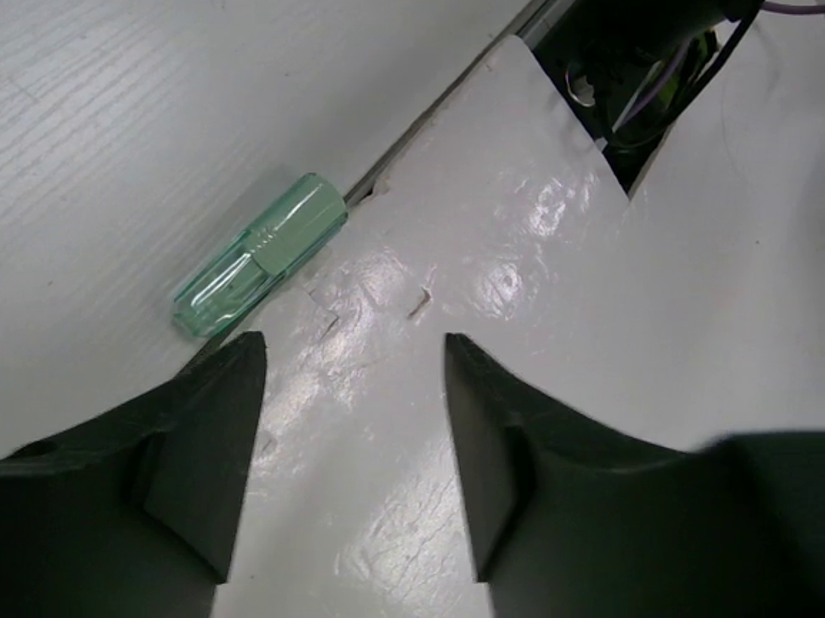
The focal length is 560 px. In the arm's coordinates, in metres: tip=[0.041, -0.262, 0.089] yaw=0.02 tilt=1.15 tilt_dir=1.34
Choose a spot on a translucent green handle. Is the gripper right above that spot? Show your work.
Translucent green handle: pixel (257, 256)
Going straight down, the gripper lands at: (253, 360)
Error right in the image: about -0.003 m
Error up in the image: about 0.039 m
Image right, in the arm's axes = (cos(yaw), sin(yaw)) = (cos(0.02), sin(0.02)) = (1.000, 0.020)
Image up, in the arm's axes = (-sin(yaw), cos(yaw)) = (-0.020, 1.000)
Move = error right * image right + error up * image up = -0.003 * (1.000, 0.020) + 0.039 * (-0.020, 1.000) = (-0.004, 0.039) m
New position = tip + move = (0.041, -0.262) + (-0.004, 0.039) = (0.037, -0.223) m
Distance to move = sqrt((-0.004)^2 + 0.039^2) = 0.039 m
Lined up (within 0.02 m)? 0.039 >= 0.02, so no
